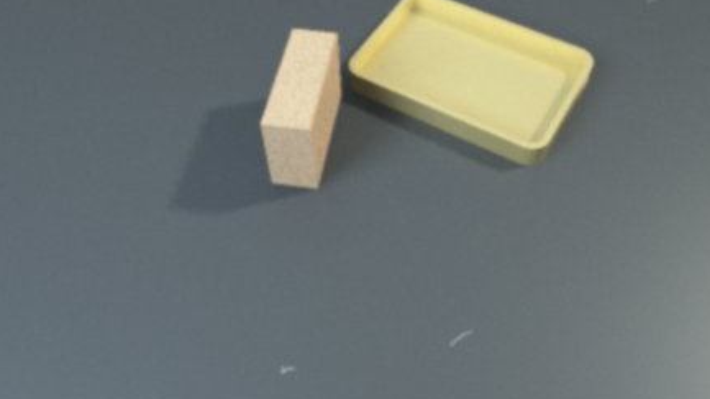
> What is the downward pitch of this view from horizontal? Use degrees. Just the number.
56
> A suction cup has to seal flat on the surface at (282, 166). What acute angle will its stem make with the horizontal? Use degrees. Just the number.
0
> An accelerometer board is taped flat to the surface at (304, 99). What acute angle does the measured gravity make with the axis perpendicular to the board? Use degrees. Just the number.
0
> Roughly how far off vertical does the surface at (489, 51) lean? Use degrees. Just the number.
90
